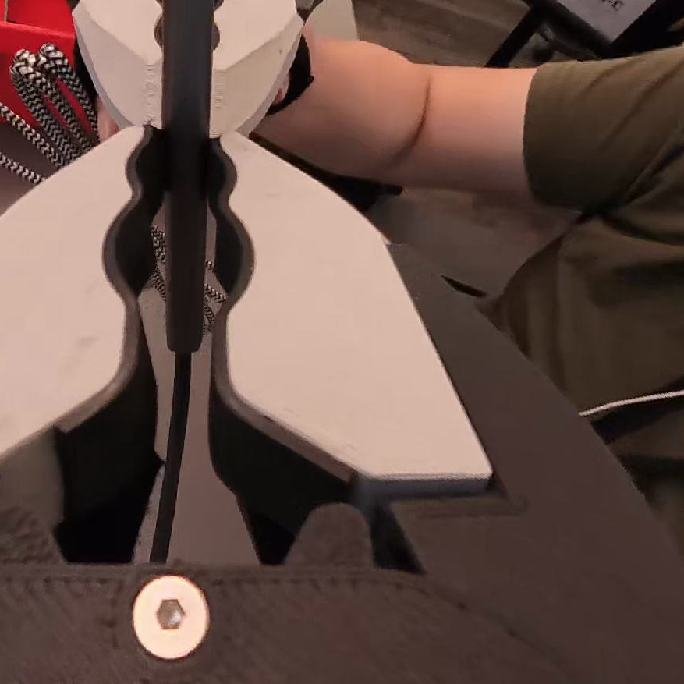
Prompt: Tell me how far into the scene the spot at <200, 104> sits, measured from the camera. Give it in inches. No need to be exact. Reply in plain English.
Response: In this image, the depth of the spot at <200, 104> is roughly 4 inches.

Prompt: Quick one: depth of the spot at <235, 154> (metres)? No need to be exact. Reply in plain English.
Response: The range from the camera to the spot at <235, 154> is 0.11 metres.

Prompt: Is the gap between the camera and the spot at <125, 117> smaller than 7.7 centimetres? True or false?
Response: false

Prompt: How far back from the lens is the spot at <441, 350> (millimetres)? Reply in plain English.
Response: Relative to the camera, the spot at <441, 350> sits at a depth of 85 millimetres.

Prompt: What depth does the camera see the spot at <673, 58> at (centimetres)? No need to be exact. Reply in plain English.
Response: The spot at <673, 58> is at a depth of 43 centimetres.

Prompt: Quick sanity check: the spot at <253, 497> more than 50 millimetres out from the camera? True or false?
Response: true

